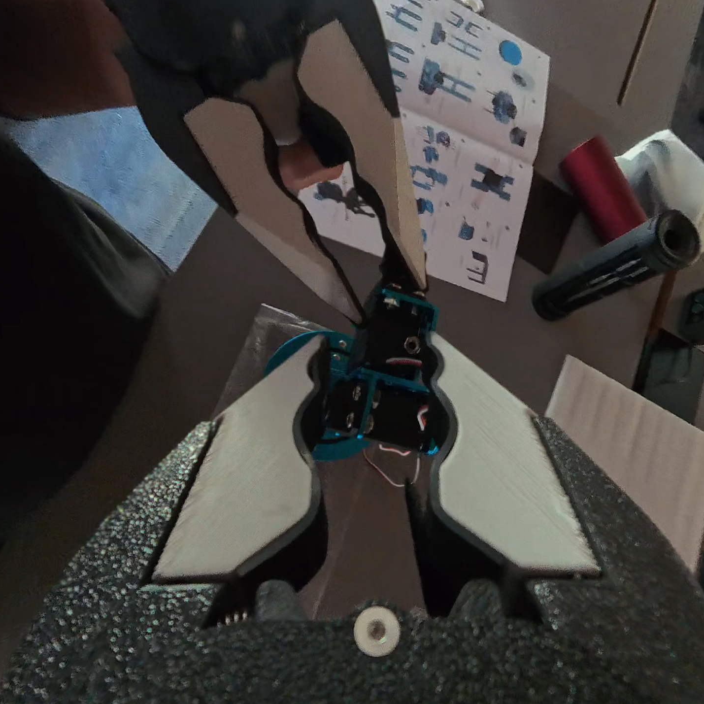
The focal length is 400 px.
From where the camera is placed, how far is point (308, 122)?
18.8 centimetres

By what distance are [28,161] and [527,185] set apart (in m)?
0.533

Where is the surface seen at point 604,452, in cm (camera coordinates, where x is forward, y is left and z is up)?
(48.6, -33.2, -13.2)

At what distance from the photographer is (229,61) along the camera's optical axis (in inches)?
6.37

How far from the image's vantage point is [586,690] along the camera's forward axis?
41 mm

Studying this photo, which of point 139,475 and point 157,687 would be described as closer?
point 157,687

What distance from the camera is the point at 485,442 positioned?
0.274ft

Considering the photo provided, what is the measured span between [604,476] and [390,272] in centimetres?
11.4

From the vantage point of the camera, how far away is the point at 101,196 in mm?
1528

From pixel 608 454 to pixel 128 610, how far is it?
0.575 meters

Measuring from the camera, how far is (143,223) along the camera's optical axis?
153.6cm

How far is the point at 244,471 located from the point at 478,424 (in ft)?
0.170

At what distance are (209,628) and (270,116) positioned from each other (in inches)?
7.66

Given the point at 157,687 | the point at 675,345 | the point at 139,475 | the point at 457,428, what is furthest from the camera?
the point at 675,345

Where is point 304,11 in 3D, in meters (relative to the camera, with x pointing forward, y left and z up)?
(0.158, 0.016, 0.126)

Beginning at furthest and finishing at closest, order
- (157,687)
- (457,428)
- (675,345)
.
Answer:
(675,345), (457,428), (157,687)

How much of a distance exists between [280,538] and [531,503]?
4.6cm

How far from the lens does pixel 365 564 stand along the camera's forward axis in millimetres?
410

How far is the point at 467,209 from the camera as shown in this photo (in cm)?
52.4

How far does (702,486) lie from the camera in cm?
50.3

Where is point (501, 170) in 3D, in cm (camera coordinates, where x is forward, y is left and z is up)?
(54.3, -20.7, 24.6)

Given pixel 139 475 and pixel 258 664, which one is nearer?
pixel 258 664
